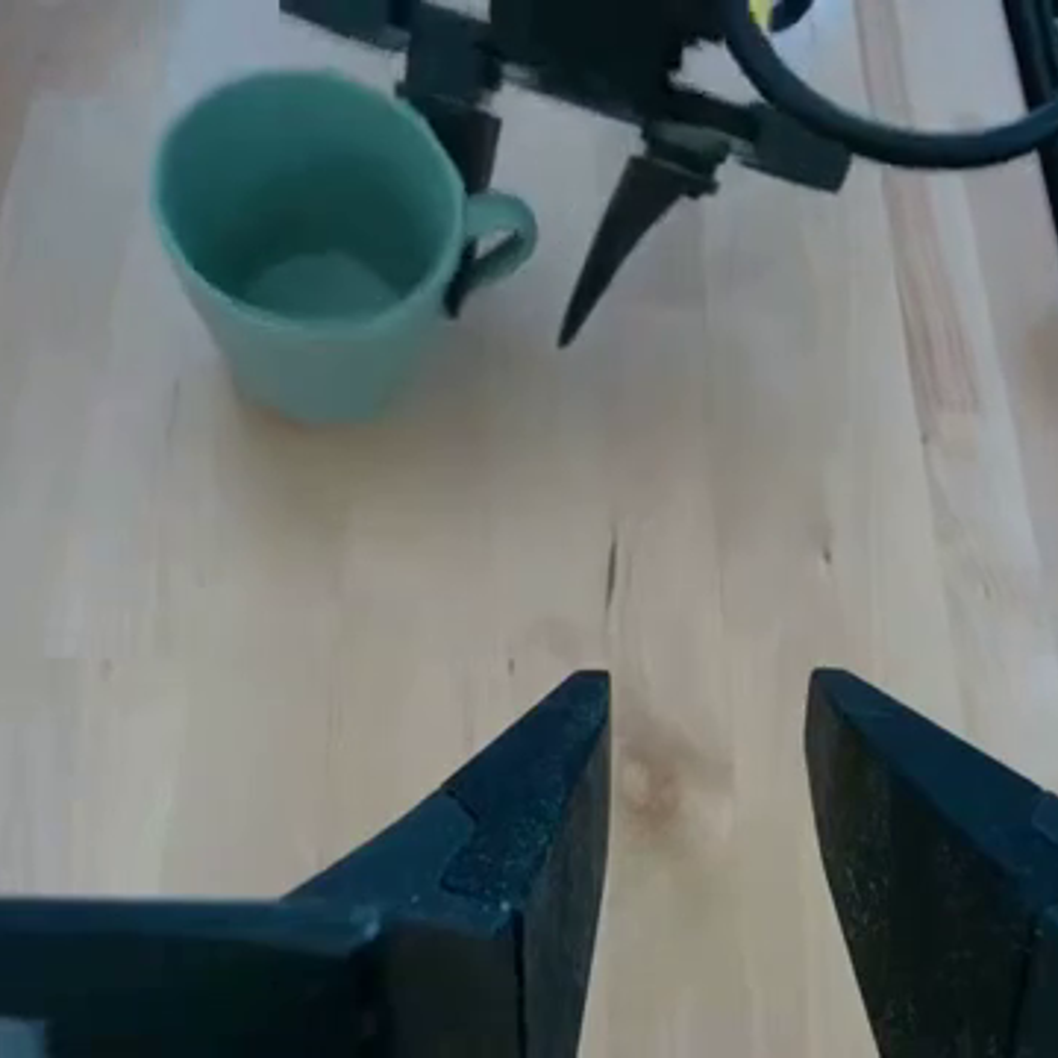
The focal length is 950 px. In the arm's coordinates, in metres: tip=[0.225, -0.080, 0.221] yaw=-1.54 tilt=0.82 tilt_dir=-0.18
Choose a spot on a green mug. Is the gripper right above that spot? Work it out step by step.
Green mug: pixel (324, 221)
Where the gripper would land: (496, 889)
Error right in the picture ≈ -0.082 m
Error up in the picture ≈ 0.228 m
Picture right, in the arm's axes = (cos(yaw), sin(yaw)) = (cos(-1.54), sin(-1.54)) = (0.031, -1.000)
Picture up, in the arm's axes = (-sin(yaw), cos(yaw)) = (1.000, 0.031)
Move = error right × picture right + error up × picture up = -0.082 × (0.031, -1.000) + 0.228 × (1.000, 0.031) = (0.225, 0.089) m
Goal = tip + move = (0.225, -0.080) + (0.225, 0.089) = (0.450, 0.009) m
Distance to move = √(0.225² + 0.089²) = 0.242 m
Lined up (within 0.02 m)? 0.242 ≥ 0.02, so no
